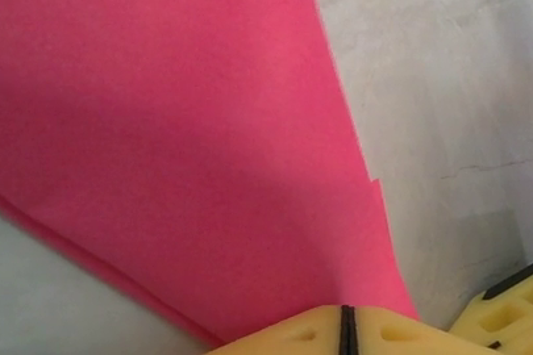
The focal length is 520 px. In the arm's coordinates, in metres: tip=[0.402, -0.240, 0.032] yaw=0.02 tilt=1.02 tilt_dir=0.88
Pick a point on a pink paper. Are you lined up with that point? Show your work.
Pink paper: pixel (136, 96)
Going straight down, the gripper lands at: (304, 329)
Error right in the picture ≈ -0.038 m
Error up in the picture ≈ 0.038 m
Picture right, in the arm's axes = (cos(yaw), sin(yaw)) = (cos(0.02), sin(0.02)) = (1.000, 0.020)
Picture up, in the arm's axes = (-sin(yaw), cos(yaw)) = (-0.020, 1.000)
Move = error right * picture right + error up * picture up = -0.038 * (1.000, 0.020) + 0.038 * (-0.020, 1.000) = (-0.039, 0.037) m
Target = tip + move = (0.402, -0.240) + (-0.039, 0.037) = (0.363, -0.203) m
Length of the move = sqrt((-0.039)^2 + 0.037^2) = 0.054 m
Lined up (within 0.02 m)? 0.054 >= 0.02, so no
